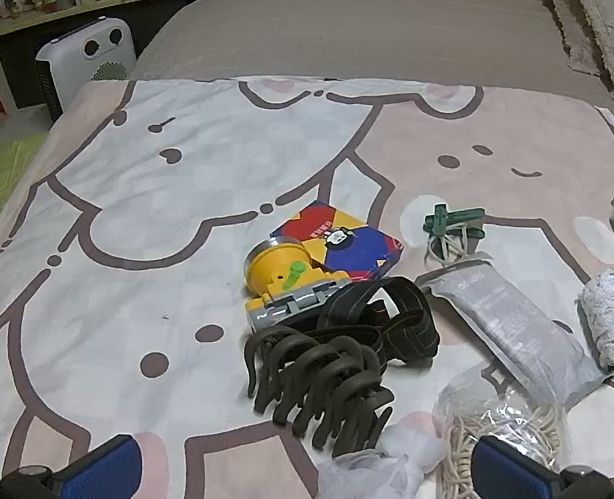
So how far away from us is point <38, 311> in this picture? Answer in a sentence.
The camera is separated from point <38, 311> by 358 mm.
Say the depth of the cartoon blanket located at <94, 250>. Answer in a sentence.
The distance between the lens and the cartoon blanket located at <94, 250> is 410 mm.
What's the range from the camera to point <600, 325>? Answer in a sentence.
The z-distance from the camera to point <600, 325> is 328 mm.
